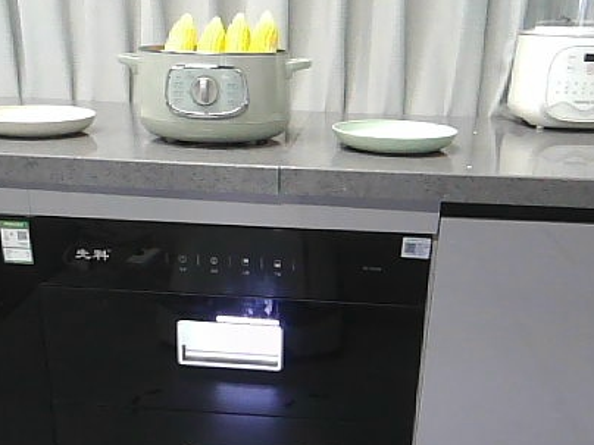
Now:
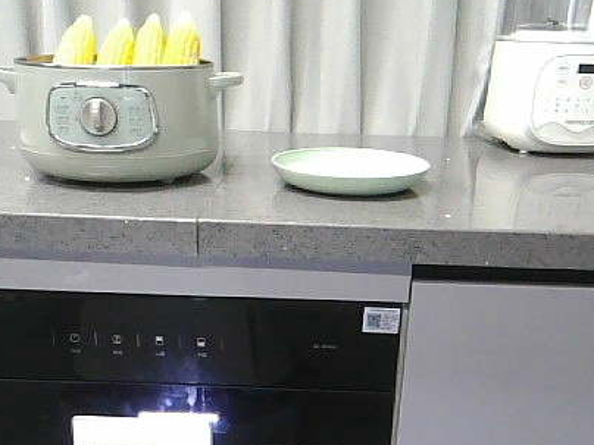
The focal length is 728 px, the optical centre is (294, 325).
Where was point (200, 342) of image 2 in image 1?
[277, 264]
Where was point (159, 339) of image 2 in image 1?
[245, 261]
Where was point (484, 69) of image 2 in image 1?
[509, 60]
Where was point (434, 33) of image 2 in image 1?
[467, 28]
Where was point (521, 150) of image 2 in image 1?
[537, 126]
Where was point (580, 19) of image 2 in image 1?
[589, 17]
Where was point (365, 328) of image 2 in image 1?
[403, 254]
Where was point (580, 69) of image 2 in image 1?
[586, 58]
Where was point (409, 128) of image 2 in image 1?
[444, 109]
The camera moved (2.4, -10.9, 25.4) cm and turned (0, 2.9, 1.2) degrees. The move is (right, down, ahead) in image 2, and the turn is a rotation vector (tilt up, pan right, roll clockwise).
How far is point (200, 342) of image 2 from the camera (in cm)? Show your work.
Same point in image 1: (277, 264)
Lens distortion: small
Corrected for the turn = (277, 264) rotated by (0, -2.9, -1.2) degrees = (239, 265)
Parallax in y = 265 - 342 = -77 px
Pixels from centre = 265 - 325 = -60 px
Depth = (focal length * move down - pixels from centre * move ahead) / parallax = (728 * (-10.9) - (-60) * 25.4) / (-77) = (-7935.2 - (-1524)) / (-77) = -6411.2 / (-77) = 83.3 cm
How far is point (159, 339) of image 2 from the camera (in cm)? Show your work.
Same point in image 1: (245, 261)
Lens distortion: small
Corrected for the turn = (245, 261) rotated by (0, -2.9, -1.2) degrees = (206, 262)
Parallax in y = 262 - 339 = -77 px
Pixels from centre = 262 - 325 = -63 px
Depth = (focal length * move down - pixels from centre * move ahead) / parallax = (728 * (-10.9) - (-63) * 25.4) / (-77) = (-7935.2 - (-1600.2)) / (-77) = -6335 / (-77) = 82.3 cm
